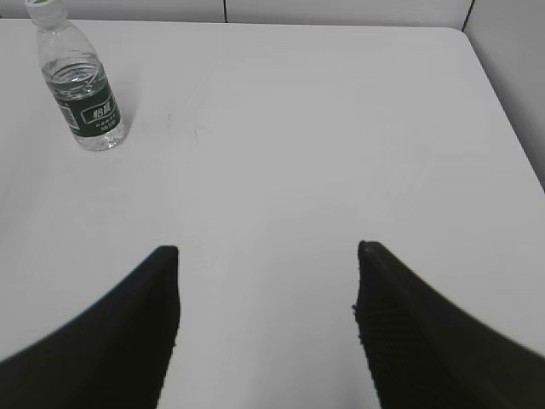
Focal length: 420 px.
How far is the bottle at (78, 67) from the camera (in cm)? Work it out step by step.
True span ≈ 5.6 cm
Edge pixels: (47, 84), (98, 58)
Span in the image = √((98 - 47)² + (84 - 58)²) = 57 px
Depth = focal length × true span / span in the image = 420 × 5.6 / 57 = 41.3 cm
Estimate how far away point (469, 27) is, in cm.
67.5
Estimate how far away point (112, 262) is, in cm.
39.4
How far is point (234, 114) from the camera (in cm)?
53.5
